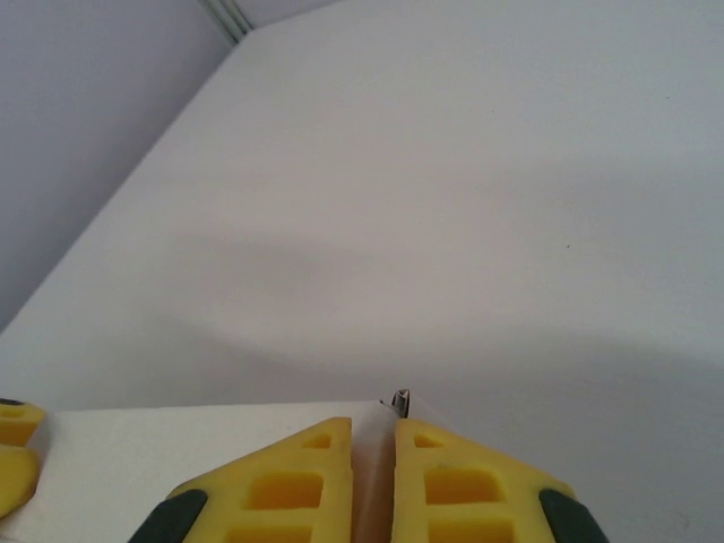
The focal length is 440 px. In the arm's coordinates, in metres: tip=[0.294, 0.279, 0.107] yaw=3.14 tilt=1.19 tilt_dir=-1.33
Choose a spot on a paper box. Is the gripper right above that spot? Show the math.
Paper box: pixel (170, 453)
Where the gripper would land: (504, 509)
Gap right in the image ≈ -0.075 m
Gap up in the image ≈ 0.010 m
Image right, in the arm's axes = (cos(yaw), sin(yaw)) = (cos(3.14), sin(3.14)) = (-1.000, 0.002)
Image up, in the arm's axes = (-sin(yaw), cos(yaw)) = (-0.002, -1.000)
Move = gap right * image right + gap up * image up = -0.075 * (-1.000, 0.002) + 0.010 * (-0.002, -1.000) = (0.075, -0.010) m
Goal = tip + move = (0.294, 0.279) + (0.075, -0.010) = (0.369, 0.269) m
Distance to move = sqrt(0.075^2 + (-0.010)^2) = 0.076 m
Lined up (within 0.02 m)? 0.076 >= 0.02, so no
